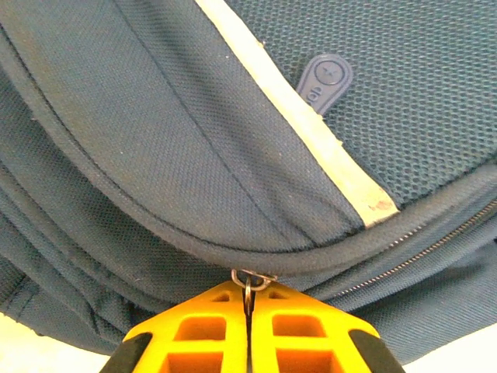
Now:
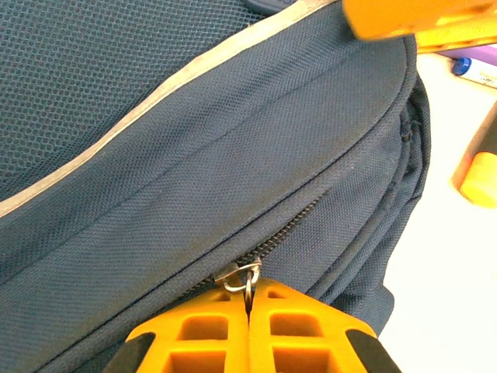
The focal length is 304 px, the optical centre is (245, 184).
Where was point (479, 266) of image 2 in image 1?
out of view
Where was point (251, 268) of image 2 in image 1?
moved
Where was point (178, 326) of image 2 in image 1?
on the gripper
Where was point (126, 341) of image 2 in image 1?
on the gripper
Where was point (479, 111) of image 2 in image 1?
out of view
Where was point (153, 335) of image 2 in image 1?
on the gripper
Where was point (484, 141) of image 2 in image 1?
out of view
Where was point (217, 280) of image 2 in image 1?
moved
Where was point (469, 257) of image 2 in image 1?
out of view
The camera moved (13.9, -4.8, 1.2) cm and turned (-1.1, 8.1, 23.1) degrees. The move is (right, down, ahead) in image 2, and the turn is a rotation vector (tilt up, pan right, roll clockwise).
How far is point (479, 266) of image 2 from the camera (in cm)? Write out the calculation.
In image 1: out of view, so can't triangulate
Depth ≈ 20.4 cm
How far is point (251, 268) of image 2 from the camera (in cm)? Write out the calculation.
In image 1: it moved, so can't triangulate
Depth ≈ 8.6 cm
